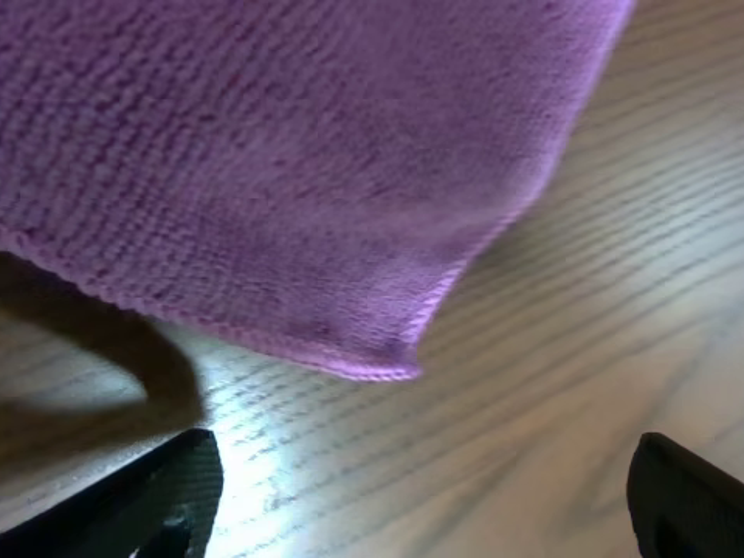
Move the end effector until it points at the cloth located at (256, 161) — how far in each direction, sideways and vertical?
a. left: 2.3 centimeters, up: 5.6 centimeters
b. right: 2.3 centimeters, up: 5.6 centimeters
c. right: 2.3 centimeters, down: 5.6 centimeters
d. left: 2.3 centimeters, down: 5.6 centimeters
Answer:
a
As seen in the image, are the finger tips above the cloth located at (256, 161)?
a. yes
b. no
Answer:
b
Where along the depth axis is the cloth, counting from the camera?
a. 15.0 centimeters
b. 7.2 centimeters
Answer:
b
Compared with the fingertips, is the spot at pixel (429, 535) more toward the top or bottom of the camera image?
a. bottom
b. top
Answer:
a
